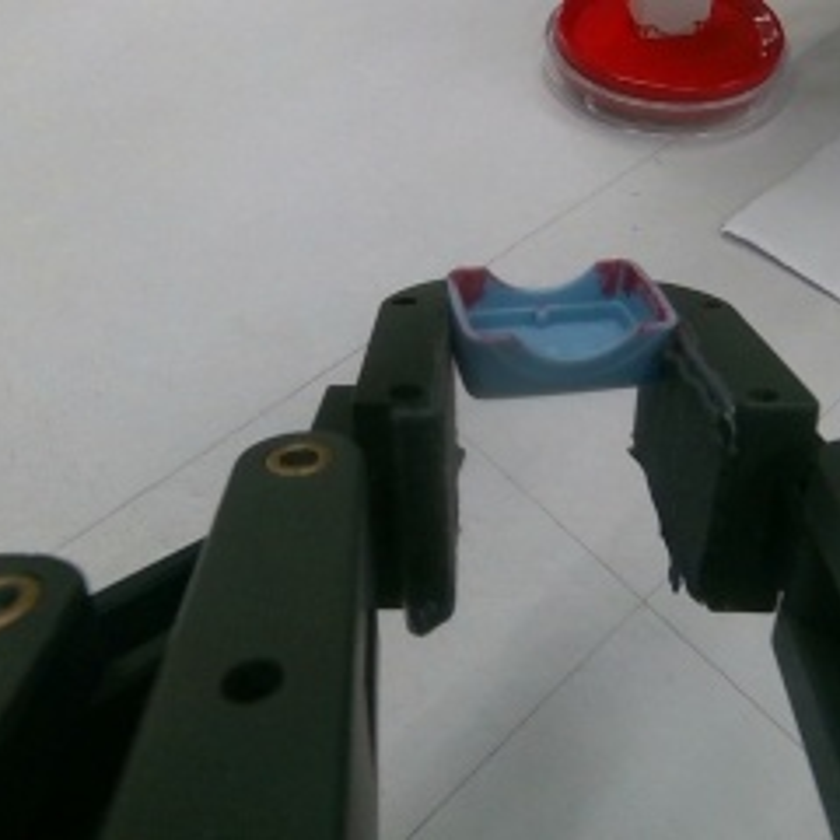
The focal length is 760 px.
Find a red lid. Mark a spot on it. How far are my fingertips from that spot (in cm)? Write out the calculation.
Where the fingertips would meet: at (530, 387), depth ≈ 10.8 cm
Red lid: at (712, 64), depth ≈ 24.4 cm
Forward = object depth − fingertip depth = 24.4 − 10.8 = 13.6 cm
Right of the fingertips ≈ 6.5 cm
Down from the fingertips ≈ -11.0 cm
Distance = √(forward² + right² + down²) = √(13.6² + 6.5² + (-11.0)²) = 18.7 cm
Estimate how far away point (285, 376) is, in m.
0.186
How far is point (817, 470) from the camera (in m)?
0.078
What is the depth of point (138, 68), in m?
0.259
